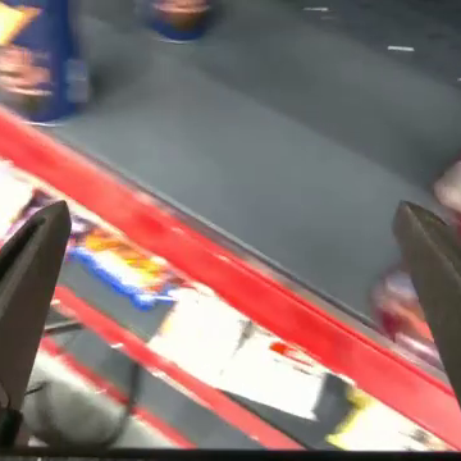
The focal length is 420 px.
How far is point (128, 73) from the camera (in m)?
0.369
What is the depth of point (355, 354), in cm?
27.8
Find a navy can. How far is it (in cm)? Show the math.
Location: (179, 18)
Edge pixels: (147, 21), (209, 21)
Apparent span = 209 - 147 = 62 px
True span ≈ 5.9 cm
Depth = focal length · true span / apparent span = 420 · 5.9 / 62 = 40.0 cm
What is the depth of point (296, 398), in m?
0.638
